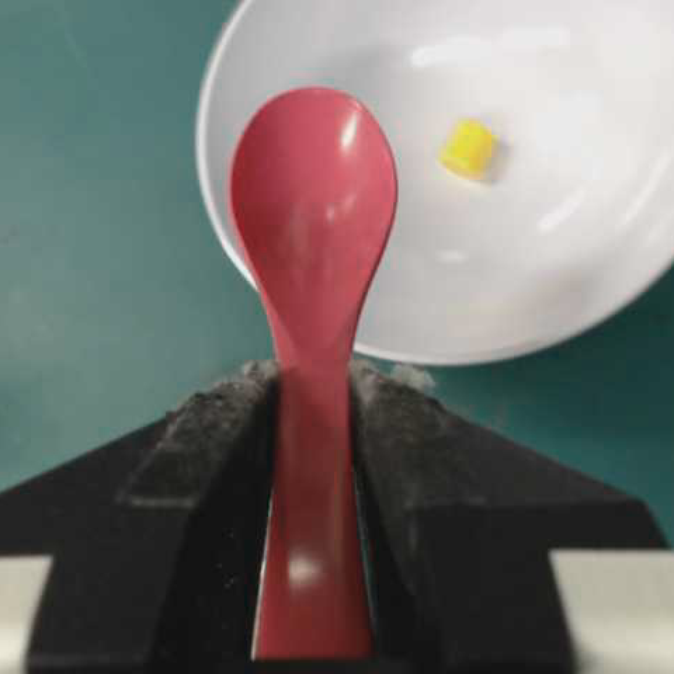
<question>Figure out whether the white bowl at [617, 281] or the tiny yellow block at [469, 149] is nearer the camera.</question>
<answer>the white bowl</answer>
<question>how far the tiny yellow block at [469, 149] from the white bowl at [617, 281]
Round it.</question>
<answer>0.08 m</answer>
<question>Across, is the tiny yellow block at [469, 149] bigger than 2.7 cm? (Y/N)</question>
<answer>N</answer>
